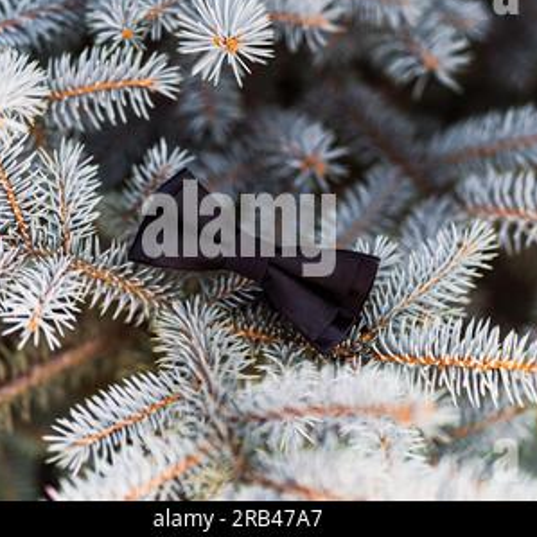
Query: Guess the length of the bow tie knot. A rough figure will do.
Result: 12 cm
Query: Please tell me the depth of the evergreen branch at column 482, row 360 as seen from the camera. A rough figure will do.
Result: 60 cm
